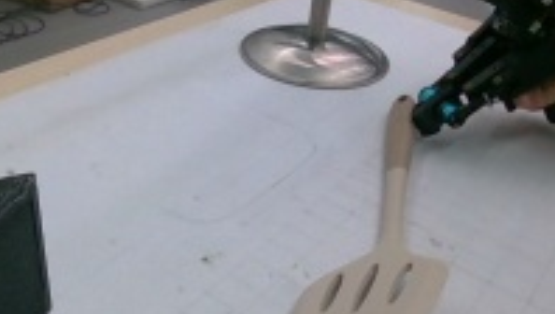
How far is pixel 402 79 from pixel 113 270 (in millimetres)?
357

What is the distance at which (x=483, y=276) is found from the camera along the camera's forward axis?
1.196 feet

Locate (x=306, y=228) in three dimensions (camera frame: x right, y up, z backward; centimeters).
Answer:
(1.8, -4.5, -38.5)

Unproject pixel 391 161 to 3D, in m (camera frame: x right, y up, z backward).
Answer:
(0.084, -0.003, -0.453)

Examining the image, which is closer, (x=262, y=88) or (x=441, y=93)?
(x=441, y=93)

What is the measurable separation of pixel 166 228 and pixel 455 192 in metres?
0.207

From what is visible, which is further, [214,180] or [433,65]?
[433,65]

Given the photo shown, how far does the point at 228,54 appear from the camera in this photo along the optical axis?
0.596 metres

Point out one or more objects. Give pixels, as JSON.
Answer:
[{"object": "spatula", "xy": [388, 242]}]

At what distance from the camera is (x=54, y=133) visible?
0.445 m

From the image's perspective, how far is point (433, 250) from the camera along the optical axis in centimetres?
37.9

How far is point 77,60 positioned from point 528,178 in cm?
41.2

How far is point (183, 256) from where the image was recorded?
13.82 inches

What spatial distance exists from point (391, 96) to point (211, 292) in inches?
11.55

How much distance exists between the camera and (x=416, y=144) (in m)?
0.488

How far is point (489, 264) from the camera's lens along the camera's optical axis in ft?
1.224

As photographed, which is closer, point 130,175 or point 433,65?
point 130,175

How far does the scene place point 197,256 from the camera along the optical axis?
35.2 centimetres
